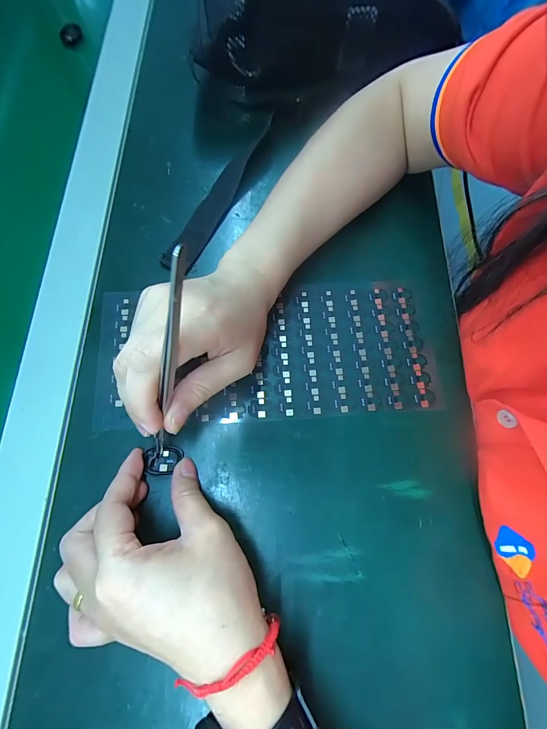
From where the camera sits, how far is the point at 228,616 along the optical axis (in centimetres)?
15.9

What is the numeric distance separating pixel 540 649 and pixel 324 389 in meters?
0.188

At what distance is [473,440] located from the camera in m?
0.249

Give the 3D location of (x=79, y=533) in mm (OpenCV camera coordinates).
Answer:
(-112, 97, 192)

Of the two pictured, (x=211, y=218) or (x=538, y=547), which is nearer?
(x=538, y=547)

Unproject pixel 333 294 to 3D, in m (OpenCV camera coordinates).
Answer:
(0.050, -0.059, 0.284)

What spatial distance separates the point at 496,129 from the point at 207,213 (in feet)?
0.717

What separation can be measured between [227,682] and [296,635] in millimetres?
71

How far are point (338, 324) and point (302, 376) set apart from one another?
5.5cm

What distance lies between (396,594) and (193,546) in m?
0.139

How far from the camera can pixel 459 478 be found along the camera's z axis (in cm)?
24.4

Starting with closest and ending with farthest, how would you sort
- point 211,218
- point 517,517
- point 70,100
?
point 517,517 → point 211,218 → point 70,100

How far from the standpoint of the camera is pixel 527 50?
192 millimetres

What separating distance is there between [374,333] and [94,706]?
0.989ft

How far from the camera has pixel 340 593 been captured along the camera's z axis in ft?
0.715

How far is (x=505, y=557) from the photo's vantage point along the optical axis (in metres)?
0.205

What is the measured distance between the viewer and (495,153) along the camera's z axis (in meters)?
0.223

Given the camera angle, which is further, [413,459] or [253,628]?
[413,459]

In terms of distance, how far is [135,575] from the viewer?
0.527 ft

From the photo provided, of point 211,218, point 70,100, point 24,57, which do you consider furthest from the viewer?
point 70,100

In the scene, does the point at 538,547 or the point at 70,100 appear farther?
the point at 70,100

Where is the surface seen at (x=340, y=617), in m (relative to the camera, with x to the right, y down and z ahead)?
(0.042, 0.159, 0.213)

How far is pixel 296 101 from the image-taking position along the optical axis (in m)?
0.315
